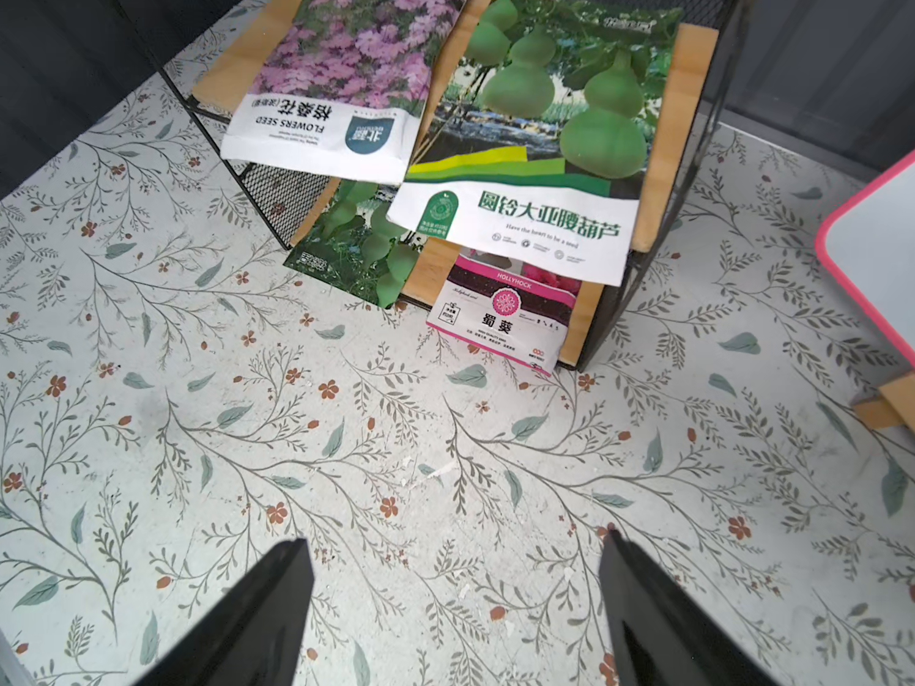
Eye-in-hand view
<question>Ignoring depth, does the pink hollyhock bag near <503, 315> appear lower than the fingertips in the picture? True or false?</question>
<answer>False.</answer>
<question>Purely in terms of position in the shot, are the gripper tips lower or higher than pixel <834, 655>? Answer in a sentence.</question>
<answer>In the shot, the gripper tips appear higher than pixel <834, 655>.</answer>
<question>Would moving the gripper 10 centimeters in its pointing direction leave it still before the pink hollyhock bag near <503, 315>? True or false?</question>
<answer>True</answer>
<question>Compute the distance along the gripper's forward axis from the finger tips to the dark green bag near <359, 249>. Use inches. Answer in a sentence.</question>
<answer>The dark green bag near <359, 249> lies ahead of the gripper tips, along the gripper axis, by 12 inches.</answer>
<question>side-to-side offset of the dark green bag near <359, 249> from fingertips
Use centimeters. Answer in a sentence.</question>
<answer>The lateral shift required before the jaws line up with the dark green bag near <359, 249> is 10 centimeters left.</answer>
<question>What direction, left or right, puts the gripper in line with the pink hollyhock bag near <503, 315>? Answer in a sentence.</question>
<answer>From the hand's current position, the pink hollyhock bag near <503, 315> is to the right.</answer>
